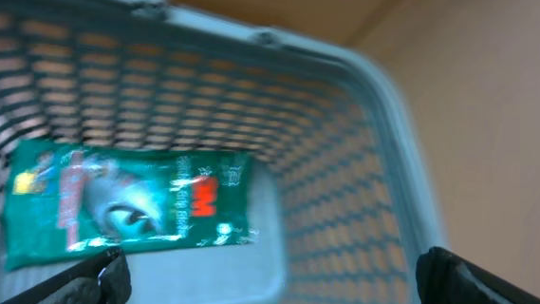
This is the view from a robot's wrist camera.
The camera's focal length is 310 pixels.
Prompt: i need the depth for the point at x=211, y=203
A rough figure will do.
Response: Roughly 0.44 meters.

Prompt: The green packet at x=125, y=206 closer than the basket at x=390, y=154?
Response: no

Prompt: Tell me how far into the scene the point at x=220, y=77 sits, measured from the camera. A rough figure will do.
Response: Depth: 0.33 meters.

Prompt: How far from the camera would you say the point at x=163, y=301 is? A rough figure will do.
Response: The point at x=163, y=301 sits about 0.38 meters away.

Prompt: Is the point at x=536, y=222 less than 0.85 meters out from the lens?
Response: yes

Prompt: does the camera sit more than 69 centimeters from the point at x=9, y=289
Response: no

